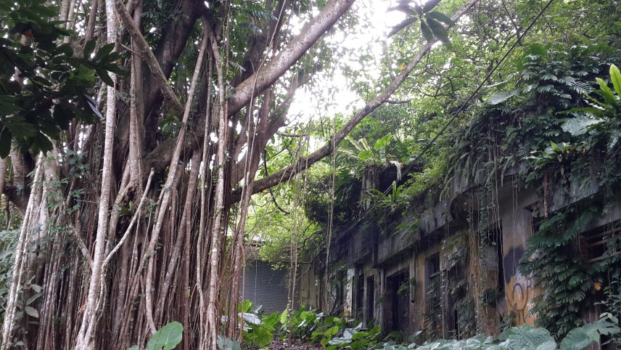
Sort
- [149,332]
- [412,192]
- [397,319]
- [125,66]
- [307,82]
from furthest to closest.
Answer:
[397,319] → [412,192] → [307,82] → [125,66] → [149,332]

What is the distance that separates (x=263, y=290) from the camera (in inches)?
600

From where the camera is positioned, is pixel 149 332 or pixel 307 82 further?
pixel 307 82

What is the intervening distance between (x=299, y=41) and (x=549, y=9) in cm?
364

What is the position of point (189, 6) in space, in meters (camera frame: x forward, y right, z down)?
(5.15, -1.12, -1.56)

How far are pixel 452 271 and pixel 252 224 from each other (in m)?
5.35

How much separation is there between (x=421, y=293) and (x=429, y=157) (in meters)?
2.30

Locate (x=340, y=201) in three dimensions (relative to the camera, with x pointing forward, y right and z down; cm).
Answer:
(1077, 59, 51)

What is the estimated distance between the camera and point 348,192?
10420 mm

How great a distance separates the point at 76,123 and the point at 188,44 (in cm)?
162

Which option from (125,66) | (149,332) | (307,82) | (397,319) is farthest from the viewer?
(397,319)

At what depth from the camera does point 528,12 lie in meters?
7.08

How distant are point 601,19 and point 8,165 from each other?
6.15m

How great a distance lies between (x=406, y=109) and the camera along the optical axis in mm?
9697

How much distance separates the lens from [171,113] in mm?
5218

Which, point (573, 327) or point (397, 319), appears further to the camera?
point (397, 319)

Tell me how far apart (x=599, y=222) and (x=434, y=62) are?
154 inches

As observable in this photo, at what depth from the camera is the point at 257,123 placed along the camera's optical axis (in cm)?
550

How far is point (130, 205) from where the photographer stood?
4.29m

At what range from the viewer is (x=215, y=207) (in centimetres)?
464

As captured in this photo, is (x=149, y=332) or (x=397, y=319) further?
(x=397, y=319)

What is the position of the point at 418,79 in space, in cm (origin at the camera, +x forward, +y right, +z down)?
(853, 167, -147)

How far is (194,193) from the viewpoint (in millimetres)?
4790
